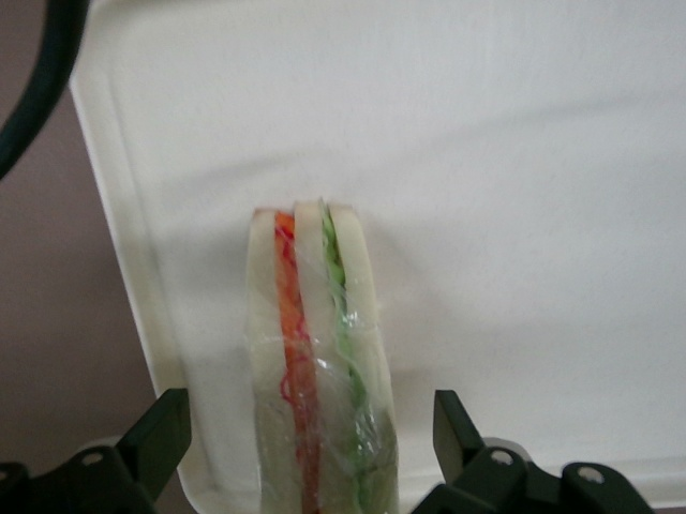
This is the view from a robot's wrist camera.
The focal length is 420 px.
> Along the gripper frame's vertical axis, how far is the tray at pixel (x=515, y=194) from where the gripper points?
78 mm up
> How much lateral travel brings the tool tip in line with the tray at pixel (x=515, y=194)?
87 mm right
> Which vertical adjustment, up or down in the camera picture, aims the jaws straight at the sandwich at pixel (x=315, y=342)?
up
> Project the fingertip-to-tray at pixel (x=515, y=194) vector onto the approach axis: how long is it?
around 32 mm
